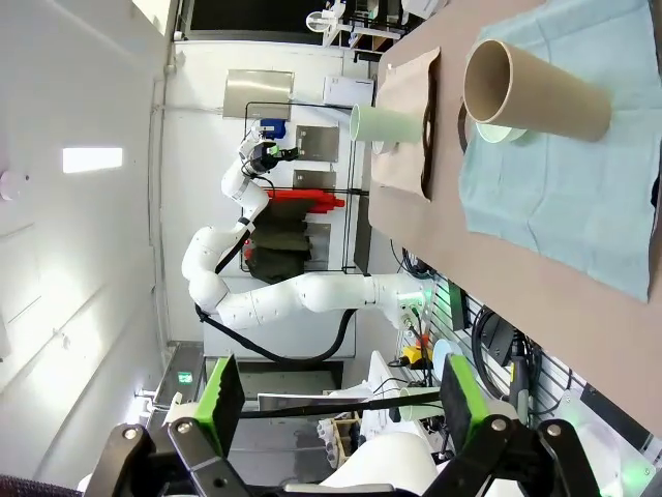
**Question:** Looking at this photo, would you say the surface at 157,359 is nearer to the camera than the surface at 51,409?
[A] Yes [B] No
**Answer:** B

**Question:** Looking at this photo, would you say the surface at 313,455 is nearer to the camera than the surface at 447,63?
[A] No [B] Yes
**Answer:** A

**Question:** Looking at this photo, would you say the surface at 312,321 is nearer to the camera than the surface at 72,294?
[A] No [B] Yes
**Answer:** A

**Question:** Say the depth of the surface at 269,272.
[A] 8.91 meters [B] 4.32 meters
**Answer:** B

